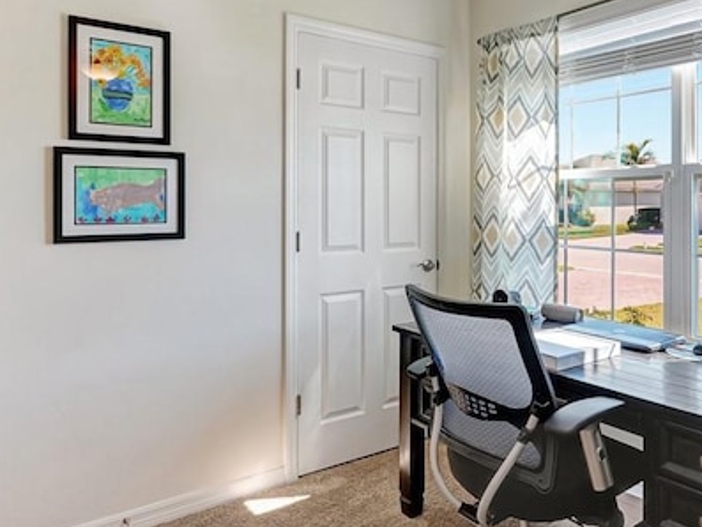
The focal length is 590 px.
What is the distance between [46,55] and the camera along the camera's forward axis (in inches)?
87.7

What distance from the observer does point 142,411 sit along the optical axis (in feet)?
8.06

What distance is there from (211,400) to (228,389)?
0.27 ft

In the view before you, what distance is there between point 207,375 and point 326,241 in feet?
2.60

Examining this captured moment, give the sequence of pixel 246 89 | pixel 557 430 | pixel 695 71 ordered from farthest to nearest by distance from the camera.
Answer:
pixel 246 89 → pixel 695 71 → pixel 557 430

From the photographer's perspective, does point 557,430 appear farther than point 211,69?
No

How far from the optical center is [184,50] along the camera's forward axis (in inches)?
96.9

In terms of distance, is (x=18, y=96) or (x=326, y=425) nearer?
(x=18, y=96)

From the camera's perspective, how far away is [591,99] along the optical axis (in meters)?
2.60

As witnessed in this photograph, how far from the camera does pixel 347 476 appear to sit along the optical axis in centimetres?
277

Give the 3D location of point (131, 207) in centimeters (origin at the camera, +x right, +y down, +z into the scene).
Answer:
(-82, -21, 239)

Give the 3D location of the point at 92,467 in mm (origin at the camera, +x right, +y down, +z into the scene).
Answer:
(-952, 767, 2373)

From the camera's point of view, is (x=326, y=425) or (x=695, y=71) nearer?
(x=695, y=71)

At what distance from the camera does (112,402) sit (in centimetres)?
240

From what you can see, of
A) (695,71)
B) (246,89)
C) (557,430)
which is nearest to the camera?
(557,430)

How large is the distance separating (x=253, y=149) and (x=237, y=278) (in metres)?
0.56

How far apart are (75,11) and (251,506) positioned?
2026mm

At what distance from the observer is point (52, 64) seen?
7.34ft

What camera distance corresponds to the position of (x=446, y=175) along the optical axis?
3155mm

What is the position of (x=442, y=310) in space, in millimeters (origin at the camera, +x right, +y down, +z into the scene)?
(243, 122, 1513)

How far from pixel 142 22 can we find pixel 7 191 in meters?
0.80

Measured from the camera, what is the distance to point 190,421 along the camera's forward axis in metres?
2.55

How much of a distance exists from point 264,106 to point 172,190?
1.79 feet
